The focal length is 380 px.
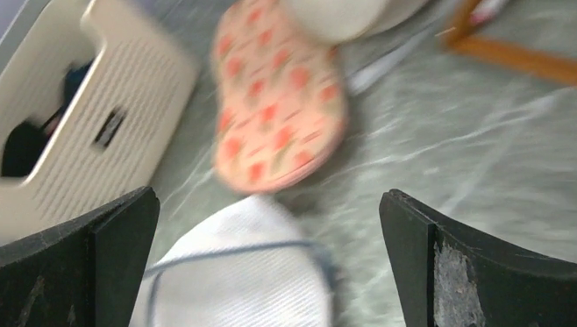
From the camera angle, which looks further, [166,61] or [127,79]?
[166,61]

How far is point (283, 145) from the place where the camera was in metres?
0.396

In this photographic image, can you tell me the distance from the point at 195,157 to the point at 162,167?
0.067m

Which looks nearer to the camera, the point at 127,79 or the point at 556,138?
the point at 556,138

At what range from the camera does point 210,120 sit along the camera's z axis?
55.1cm

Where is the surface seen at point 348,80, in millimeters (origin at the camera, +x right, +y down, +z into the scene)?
(70, -98, 444)

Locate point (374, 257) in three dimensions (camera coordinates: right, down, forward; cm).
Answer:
(8.0, 8.7, 35.8)

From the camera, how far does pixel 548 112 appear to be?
32.4 cm

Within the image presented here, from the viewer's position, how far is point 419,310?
0.109m

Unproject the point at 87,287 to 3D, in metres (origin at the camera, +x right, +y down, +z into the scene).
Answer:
(-0.051, 0.031, 0.096)

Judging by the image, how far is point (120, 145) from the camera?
1.663ft

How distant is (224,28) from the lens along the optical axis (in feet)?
1.738

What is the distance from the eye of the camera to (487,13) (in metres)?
0.359

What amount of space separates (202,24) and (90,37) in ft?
0.650

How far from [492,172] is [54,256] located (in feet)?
1.106

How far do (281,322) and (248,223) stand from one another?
9.9 centimetres

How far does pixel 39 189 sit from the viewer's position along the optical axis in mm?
442

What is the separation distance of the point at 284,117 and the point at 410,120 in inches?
5.26

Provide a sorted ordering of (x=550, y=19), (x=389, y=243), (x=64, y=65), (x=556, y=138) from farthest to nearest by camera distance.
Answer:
1. (x=64, y=65)
2. (x=550, y=19)
3. (x=556, y=138)
4. (x=389, y=243)

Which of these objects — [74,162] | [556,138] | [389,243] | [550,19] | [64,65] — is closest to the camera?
[389,243]

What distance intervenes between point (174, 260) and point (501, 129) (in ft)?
1.041

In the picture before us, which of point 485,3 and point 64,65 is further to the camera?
point 64,65

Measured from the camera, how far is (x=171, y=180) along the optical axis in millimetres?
548
